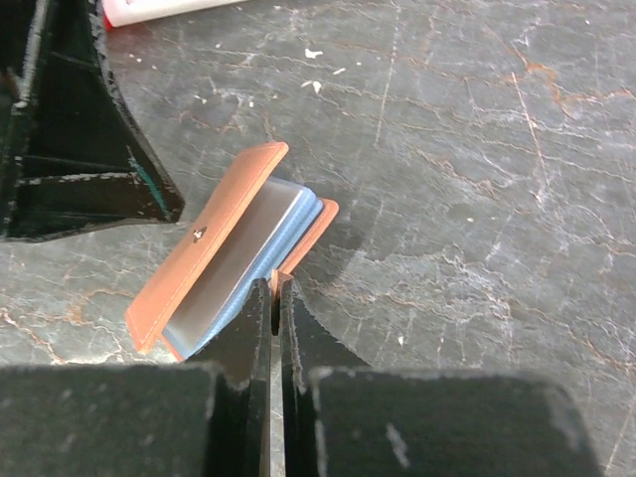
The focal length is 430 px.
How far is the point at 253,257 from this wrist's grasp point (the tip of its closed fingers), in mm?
46

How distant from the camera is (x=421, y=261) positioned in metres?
0.233

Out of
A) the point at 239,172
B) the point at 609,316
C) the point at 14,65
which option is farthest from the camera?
the point at 609,316

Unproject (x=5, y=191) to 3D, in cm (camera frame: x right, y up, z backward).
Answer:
(-9.4, 1.4, -12.1)

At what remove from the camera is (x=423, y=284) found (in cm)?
23.0

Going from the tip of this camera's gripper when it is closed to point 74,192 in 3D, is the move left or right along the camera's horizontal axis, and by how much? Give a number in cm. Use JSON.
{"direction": "left", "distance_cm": 7.4}

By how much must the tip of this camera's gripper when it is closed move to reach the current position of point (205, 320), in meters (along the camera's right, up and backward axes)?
(-0.037, -0.020, -0.043)

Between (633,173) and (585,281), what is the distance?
0.221 feet

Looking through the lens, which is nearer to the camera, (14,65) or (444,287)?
(14,65)

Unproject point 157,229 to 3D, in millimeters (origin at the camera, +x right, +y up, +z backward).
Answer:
(-95, 6, -246)

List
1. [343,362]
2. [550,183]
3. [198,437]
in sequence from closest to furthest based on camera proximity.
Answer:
[198,437]
[343,362]
[550,183]

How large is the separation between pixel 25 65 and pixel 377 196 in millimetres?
177

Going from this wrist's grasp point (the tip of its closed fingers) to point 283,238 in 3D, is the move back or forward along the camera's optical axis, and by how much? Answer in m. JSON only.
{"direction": "forward", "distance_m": 0.042}

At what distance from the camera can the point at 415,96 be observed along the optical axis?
0.263 meters

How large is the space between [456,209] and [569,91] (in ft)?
0.324

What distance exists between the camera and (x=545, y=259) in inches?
9.09

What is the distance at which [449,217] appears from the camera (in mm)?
240

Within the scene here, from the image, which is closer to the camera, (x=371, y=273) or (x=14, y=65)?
(x=14, y=65)

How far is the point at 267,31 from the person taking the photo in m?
0.283

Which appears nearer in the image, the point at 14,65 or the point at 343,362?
the point at 343,362

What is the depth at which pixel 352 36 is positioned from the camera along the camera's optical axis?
0.278 metres

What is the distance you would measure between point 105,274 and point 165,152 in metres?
0.082

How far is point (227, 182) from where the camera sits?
0.204m

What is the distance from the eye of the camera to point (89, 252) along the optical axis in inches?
9.58

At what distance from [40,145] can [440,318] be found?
0.192m

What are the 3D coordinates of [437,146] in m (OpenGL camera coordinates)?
(0.068, 0.053, -0.252)
